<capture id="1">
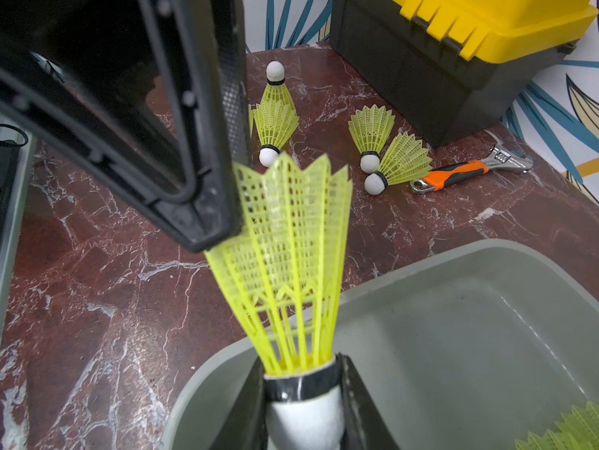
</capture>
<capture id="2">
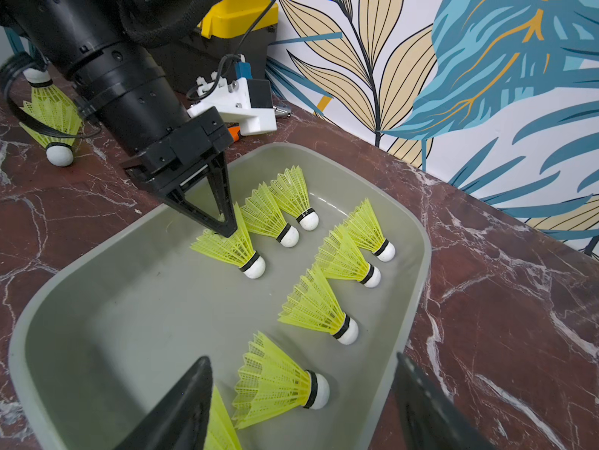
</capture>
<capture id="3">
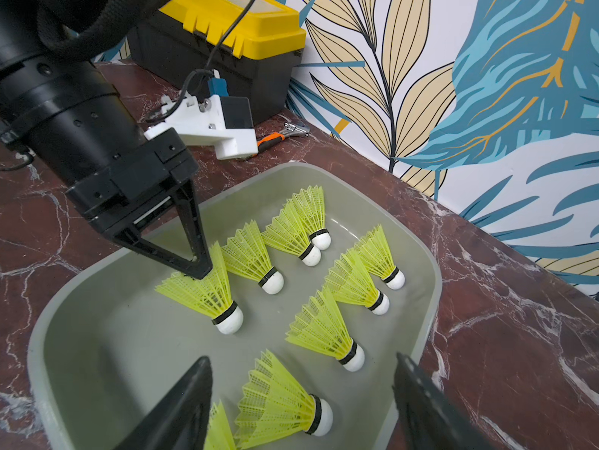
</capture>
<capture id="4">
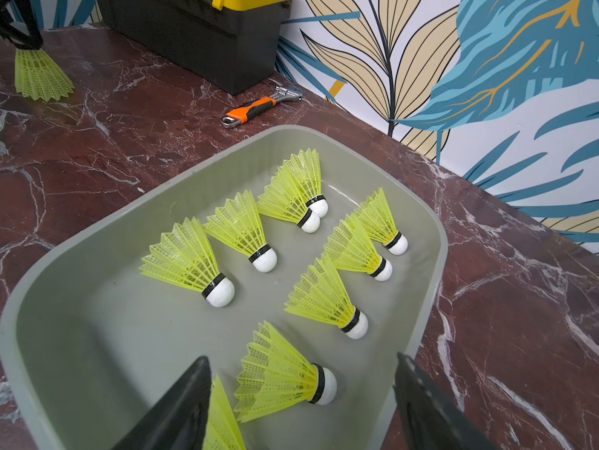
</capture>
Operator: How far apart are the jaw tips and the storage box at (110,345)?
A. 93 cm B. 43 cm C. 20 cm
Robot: C
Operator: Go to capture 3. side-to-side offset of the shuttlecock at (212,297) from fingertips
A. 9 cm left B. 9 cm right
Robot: A
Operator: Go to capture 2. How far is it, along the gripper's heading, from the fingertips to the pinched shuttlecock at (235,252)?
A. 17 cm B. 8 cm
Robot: A
